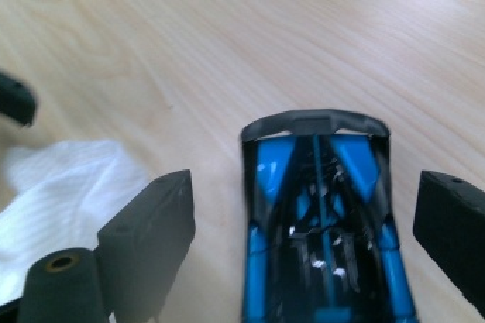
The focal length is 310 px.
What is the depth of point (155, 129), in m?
0.185
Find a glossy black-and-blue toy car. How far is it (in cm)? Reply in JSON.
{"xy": [326, 285], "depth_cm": 10.9}
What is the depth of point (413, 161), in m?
0.167
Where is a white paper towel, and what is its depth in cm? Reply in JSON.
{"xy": [76, 179], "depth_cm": 14.2}
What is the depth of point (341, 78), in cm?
20.1
